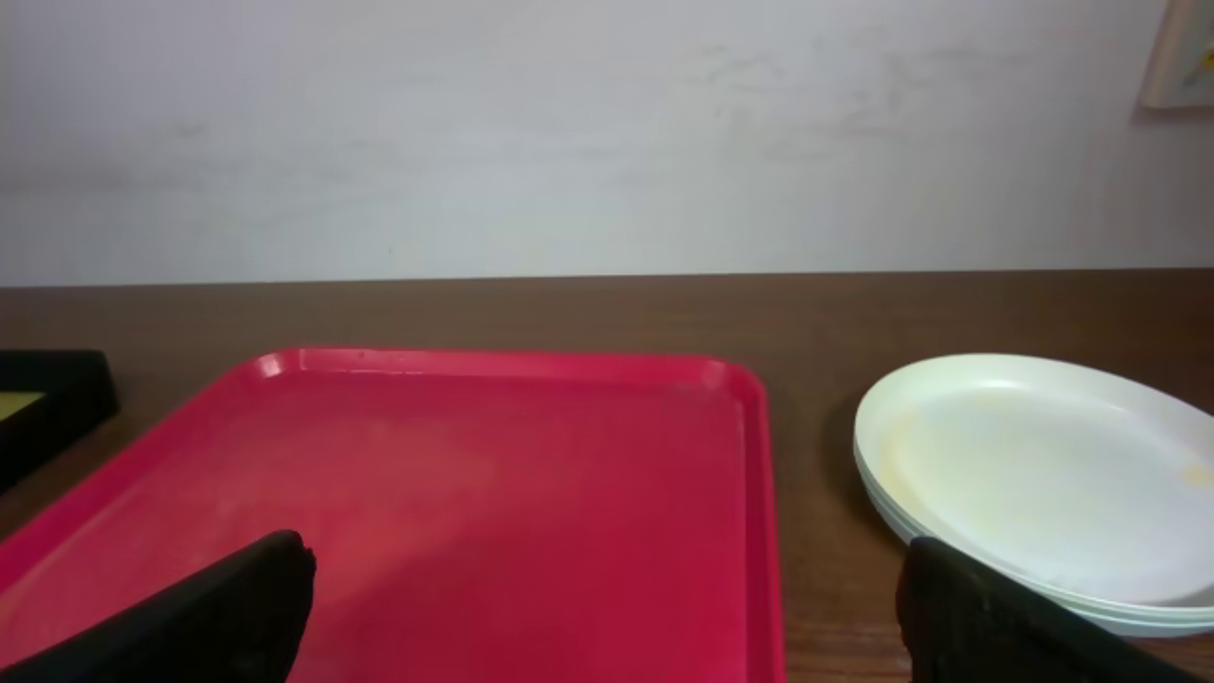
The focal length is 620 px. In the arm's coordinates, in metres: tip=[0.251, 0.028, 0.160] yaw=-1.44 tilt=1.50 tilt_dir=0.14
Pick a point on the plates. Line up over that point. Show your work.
Plates: at (1044, 473)
Where the gripper would land: below the image
Offset right in the image ≈ 0.226 m
Offset up in the image ≈ 0.192 m
Image right, in the arm's axes = (cos(yaw), sin(yaw)) = (cos(-1.44), sin(-1.44)) = (0.130, -0.991)
Image up, in the arm's axes = (-sin(yaw), cos(yaw)) = (0.991, 0.130)
Move = offset right * image right + offset up * image up = 0.226 * (0.130, -0.991) + 0.192 * (0.991, 0.130) = (0.220, -0.199) m
Goal = tip + move = (0.251, 0.028) + (0.220, -0.199) = (0.471, -0.171) m
Length of the move = sqrt(0.220^2 + (-0.199)^2) = 0.297 m
Lined up to begin with (within 0.02 m)? 0.297 >= 0.02, so no
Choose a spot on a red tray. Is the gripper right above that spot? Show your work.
Red tray: at (475, 513)
Where the gripper would land: below the image
Offset right in the image ≈ -0.088 m
Offset up in the image ≈ 0.191 m
Image right, in the arm's axes = (cos(yaw), sin(yaw)) = (cos(-1.44), sin(-1.44)) = (0.130, -0.991)
Image up, in the arm's axes = (-sin(yaw), cos(yaw)) = (0.991, 0.130)
Move = offset right * image right + offset up * image up = -0.088 * (0.130, -0.991) + 0.191 * (0.991, 0.130) = (0.178, 0.112) m
Goal = tip + move = (0.251, 0.028) + (0.178, 0.112) = (0.429, 0.140) m
Length of the move = sqrt(0.178^2 + 0.112^2) = 0.210 m
Lined up (within 0.02 m)? 0.210 >= 0.02, so no
